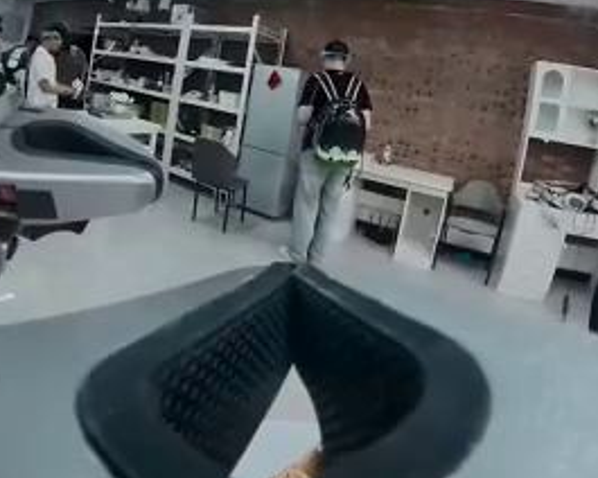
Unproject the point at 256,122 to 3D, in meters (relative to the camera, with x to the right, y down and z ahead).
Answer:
(-0.439, -1.143, 3.274)

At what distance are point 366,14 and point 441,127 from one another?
144.0 cm

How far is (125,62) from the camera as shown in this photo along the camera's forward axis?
4205mm

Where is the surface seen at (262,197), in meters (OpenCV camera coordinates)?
(-0.371, -0.416, 3.535)

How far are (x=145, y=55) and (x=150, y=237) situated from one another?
262.4 centimetres

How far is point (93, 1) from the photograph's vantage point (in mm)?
4364

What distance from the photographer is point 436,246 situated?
119.08 inches

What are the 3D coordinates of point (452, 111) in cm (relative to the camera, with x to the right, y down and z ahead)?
(152.2, -114.5, 299.1)

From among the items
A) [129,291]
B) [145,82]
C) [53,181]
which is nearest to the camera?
[53,181]

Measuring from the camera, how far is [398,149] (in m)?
3.34

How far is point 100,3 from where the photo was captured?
4.31 m

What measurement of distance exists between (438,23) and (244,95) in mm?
2141

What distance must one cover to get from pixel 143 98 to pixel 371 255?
3562mm

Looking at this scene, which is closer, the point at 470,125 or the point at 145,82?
the point at 470,125

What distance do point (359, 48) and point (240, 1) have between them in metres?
1.81

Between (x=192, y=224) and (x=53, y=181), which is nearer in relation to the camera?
(x=53, y=181)

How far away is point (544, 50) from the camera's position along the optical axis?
2411 mm

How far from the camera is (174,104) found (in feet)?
11.80

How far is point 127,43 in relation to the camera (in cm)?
412.7

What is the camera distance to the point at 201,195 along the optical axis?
3.85m

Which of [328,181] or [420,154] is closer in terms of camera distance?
[328,181]

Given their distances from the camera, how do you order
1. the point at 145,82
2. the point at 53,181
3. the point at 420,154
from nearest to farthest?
the point at 53,181
the point at 420,154
the point at 145,82

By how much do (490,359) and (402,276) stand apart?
40.65 inches
